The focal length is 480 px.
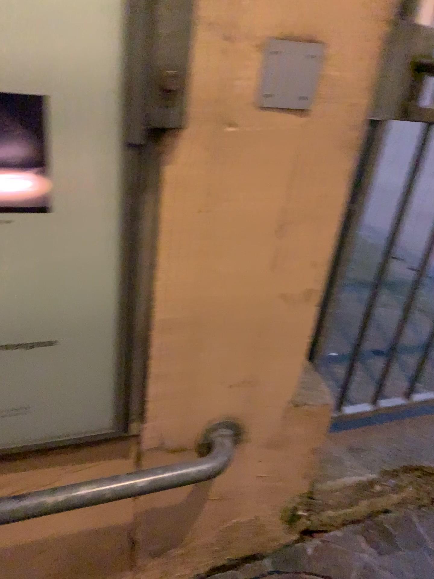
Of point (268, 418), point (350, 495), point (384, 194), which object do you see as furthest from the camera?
point (384, 194)

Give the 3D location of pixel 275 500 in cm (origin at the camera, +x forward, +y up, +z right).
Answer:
(121, -54, 15)

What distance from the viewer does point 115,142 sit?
645mm

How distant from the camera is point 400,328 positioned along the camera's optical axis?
2.03 metres

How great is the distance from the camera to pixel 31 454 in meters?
0.88

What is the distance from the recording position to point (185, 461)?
3.06ft

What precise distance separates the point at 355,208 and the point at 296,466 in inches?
25.0

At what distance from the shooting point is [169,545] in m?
1.14

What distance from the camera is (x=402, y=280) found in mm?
2488

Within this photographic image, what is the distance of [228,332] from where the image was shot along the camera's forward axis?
0.88m

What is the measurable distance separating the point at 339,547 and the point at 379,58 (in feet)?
4.00

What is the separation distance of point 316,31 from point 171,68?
22cm

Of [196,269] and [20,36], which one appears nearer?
[20,36]

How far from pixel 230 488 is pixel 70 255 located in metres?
0.71

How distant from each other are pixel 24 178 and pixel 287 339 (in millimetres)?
551

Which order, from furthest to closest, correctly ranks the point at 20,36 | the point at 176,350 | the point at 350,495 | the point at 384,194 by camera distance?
the point at 384,194
the point at 350,495
the point at 176,350
the point at 20,36

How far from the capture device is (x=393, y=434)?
145 centimetres

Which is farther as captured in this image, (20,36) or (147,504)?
(147,504)

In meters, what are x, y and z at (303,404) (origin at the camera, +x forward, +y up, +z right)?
(1.08, -0.27, 0.20)

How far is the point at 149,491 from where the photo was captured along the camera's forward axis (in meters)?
0.92

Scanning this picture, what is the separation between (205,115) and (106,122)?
14 centimetres

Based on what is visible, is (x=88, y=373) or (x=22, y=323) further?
(x=88, y=373)

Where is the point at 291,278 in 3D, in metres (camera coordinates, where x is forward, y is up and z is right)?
(0.87, 0.01, 0.14)
